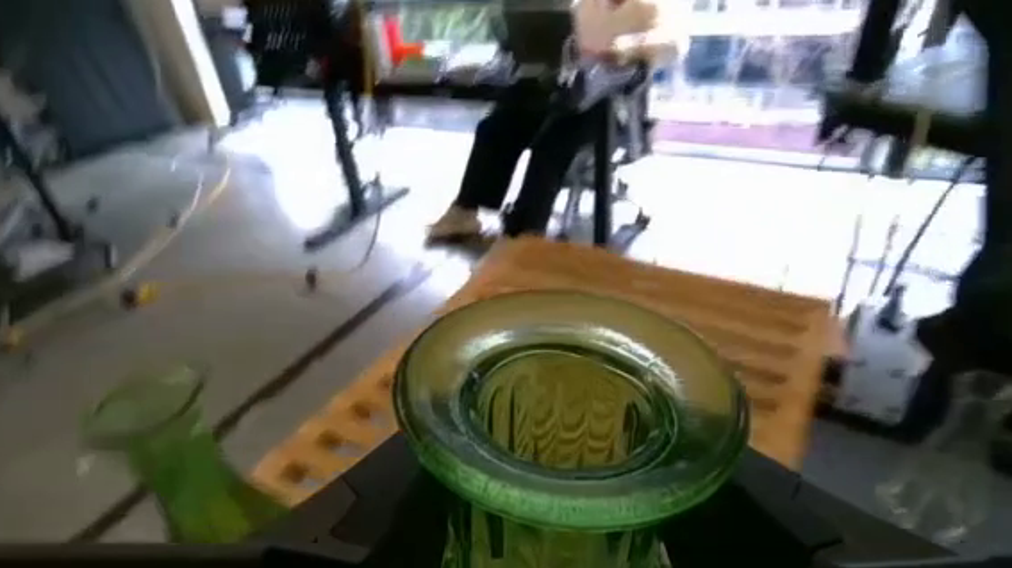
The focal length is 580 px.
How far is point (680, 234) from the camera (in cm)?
256.7
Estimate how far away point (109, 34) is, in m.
4.069
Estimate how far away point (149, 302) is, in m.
2.583
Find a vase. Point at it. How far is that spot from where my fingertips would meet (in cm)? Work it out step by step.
Where the fingertips would meet: at (547, 428), depth: about 11.0 cm
Vase: at (570, 408), depth: about 9.5 cm
Ahead = object depth - fingertip depth = 9.5 - 11.0 = -1.5 cm
Right of the fingertips: about 0.2 cm
Down from the fingertips: about -0.6 cm
Total distance = sqrt(ahead^2 + right^2 + down^2) = sqrt((-1.5)^2 + 0.2^2 + (-0.6)^2) = 1.6 cm
